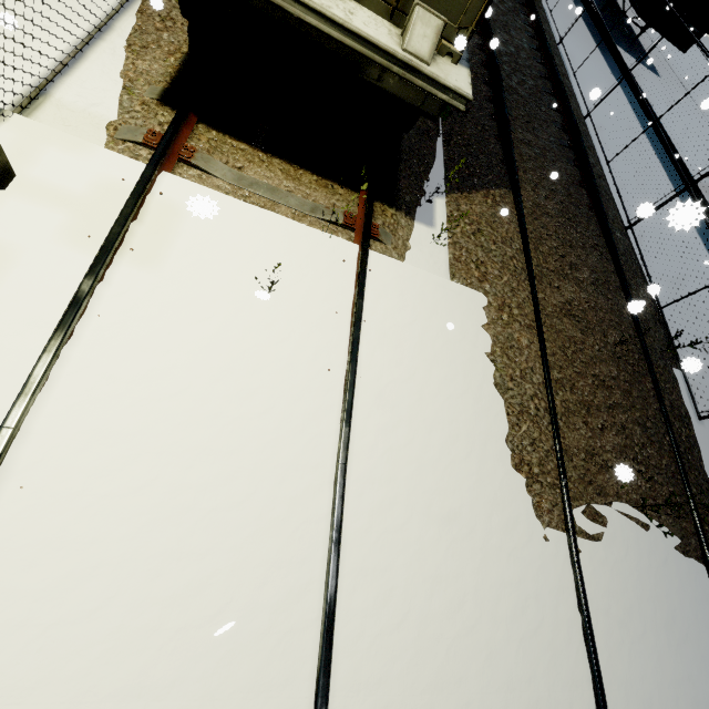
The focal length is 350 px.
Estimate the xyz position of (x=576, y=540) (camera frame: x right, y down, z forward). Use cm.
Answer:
(210, 175, 335)

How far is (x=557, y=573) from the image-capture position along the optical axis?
3.20 meters

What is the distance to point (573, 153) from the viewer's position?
24.6 feet

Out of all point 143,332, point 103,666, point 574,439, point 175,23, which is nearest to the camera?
point 103,666

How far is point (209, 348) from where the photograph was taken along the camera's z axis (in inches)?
110

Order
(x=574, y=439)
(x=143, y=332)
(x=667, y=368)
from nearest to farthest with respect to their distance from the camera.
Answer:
(x=143, y=332) → (x=574, y=439) → (x=667, y=368)

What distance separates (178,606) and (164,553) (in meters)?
0.31

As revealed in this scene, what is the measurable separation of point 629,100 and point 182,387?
721 inches

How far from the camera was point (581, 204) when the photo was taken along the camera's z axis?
6.58 metres

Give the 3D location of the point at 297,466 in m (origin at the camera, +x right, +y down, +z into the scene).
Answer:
(-0.43, 0.86, 2.70)

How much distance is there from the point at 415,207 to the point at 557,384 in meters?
2.91

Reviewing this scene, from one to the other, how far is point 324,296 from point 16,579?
2795 mm

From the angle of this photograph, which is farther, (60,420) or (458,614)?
(458,614)

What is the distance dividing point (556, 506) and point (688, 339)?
5436 mm

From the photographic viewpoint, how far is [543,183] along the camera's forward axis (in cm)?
634

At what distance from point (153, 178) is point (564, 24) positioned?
17225mm

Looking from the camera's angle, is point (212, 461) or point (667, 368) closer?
point (212, 461)

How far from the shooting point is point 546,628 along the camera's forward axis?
2.95 m

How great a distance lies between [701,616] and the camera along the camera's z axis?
12.0ft

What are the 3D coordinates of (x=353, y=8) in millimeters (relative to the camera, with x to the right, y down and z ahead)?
(-5, -2905, 2975)

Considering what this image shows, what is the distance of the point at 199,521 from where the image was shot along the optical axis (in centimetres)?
232

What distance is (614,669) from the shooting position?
3.04m

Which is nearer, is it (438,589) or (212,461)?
(212,461)
